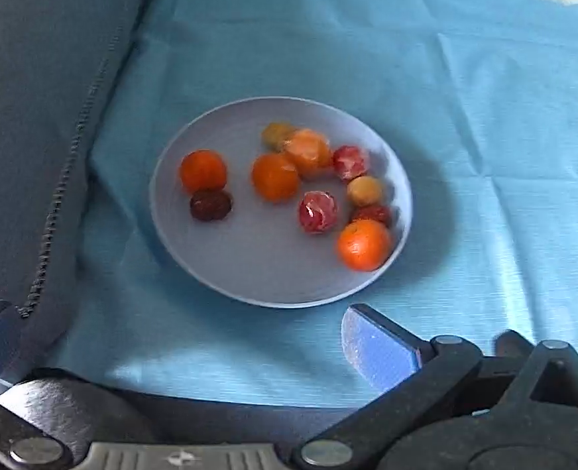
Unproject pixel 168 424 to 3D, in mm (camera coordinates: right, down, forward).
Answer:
(-73, 124, 295)

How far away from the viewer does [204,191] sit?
14.43 inches

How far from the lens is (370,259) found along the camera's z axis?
13.27 inches

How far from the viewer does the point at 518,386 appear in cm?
8.4

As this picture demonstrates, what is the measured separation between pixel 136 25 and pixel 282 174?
0.293m

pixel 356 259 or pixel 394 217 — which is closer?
pixel 356 259

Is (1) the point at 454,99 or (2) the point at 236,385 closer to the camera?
(2) the point at 236,385

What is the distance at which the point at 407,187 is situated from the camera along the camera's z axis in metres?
0.377

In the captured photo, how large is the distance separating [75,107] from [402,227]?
0.271 metres

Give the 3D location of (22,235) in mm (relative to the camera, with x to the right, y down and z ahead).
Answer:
(-162, 3, 271)

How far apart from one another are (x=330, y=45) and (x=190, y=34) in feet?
0.508

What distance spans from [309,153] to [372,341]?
0.878 ft

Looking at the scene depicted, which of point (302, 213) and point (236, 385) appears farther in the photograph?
point (302, 213)

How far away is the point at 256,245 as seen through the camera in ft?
1.188

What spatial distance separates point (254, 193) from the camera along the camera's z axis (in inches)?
15.23

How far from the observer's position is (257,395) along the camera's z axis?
0.298 meters

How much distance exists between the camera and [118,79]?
0.456 meters

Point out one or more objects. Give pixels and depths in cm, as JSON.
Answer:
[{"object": "grey-blue armrest", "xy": [14, 64], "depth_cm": 28.3}]
